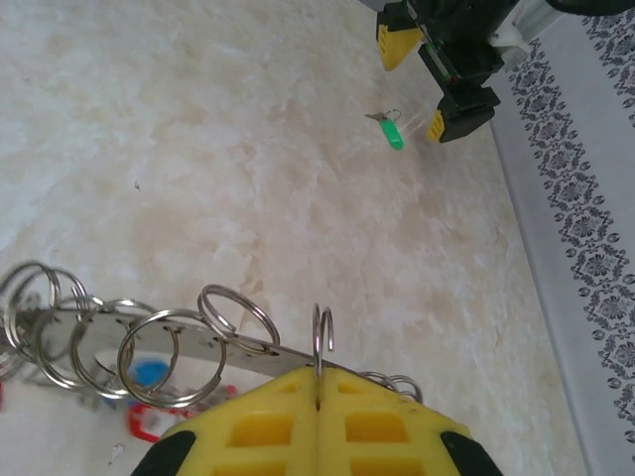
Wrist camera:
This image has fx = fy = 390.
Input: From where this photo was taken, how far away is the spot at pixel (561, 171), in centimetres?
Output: 60.4 cm.
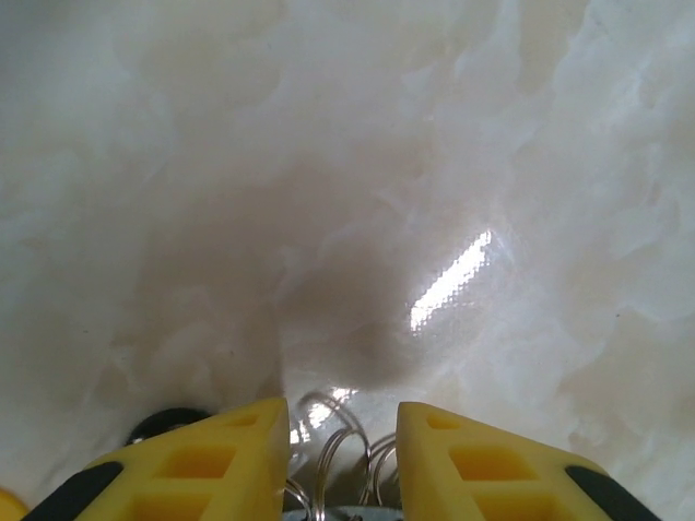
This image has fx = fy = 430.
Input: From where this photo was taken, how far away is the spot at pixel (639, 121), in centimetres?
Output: 9.7 cm.
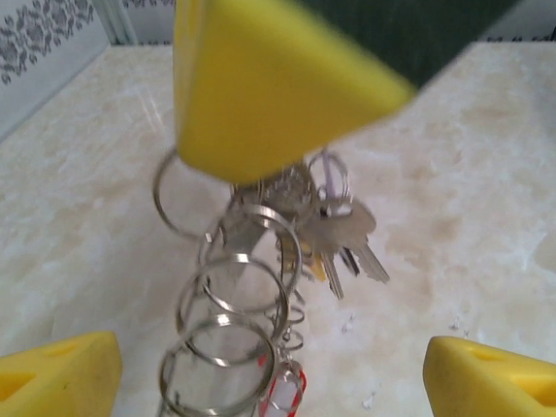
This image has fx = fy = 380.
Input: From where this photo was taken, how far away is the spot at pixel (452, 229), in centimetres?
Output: 31.7 cm.
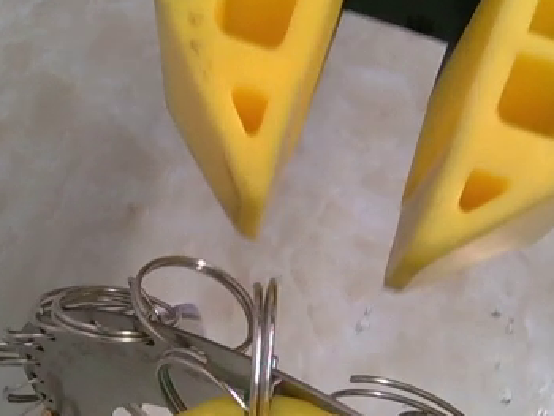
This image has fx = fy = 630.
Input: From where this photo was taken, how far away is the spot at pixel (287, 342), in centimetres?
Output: 33.1 cm.
